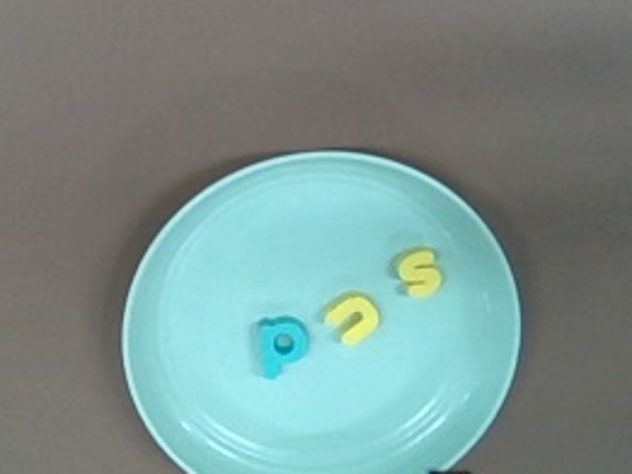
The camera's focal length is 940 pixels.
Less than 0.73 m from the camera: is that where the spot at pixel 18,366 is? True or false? True
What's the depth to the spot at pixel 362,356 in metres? 0.502
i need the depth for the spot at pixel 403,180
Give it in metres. 0.461
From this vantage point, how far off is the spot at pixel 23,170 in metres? 0.452
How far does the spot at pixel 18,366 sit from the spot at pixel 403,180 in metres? 0.222
